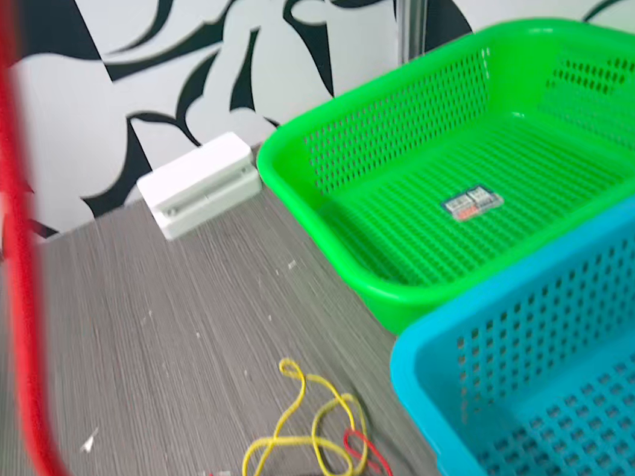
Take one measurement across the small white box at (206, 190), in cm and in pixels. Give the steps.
Physical size ≈ 8.1 cm
Edges: (186, 153), (219, 214)
Apparent size = √((219 − 186)² + (214 − 153)²) = 69 px
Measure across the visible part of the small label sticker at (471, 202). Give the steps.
Physical size ≈ 5.4 cm
Edges: (449, 212), (495, 193)
Apparent size = √((495 − 449)² + (212 − 193)²) = 50 px
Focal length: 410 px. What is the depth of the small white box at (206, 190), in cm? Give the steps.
Distance = focal length × physical size ÷ apparent size = 410 × 8.1 ÷ 69 = 48.1 cm
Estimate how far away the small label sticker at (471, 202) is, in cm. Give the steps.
Distance = focal length × physical size ÷ apparent size = 410 × 5.4 ÷ 50 = 44.3 cm
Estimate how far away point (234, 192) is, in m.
0.501
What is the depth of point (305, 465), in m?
0.294
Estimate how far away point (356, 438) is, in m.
0.299
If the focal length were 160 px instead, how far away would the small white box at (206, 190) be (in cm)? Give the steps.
Distance = focal length × physical size ÷ apparent size = 160 × 8.1 ÷ 69 = 18.8 cm
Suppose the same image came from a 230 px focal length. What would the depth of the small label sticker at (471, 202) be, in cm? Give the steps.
Distance = focal length × physical size ÷ apparent size = 230 × 5.4 ÷ 50 = 24.8 cm
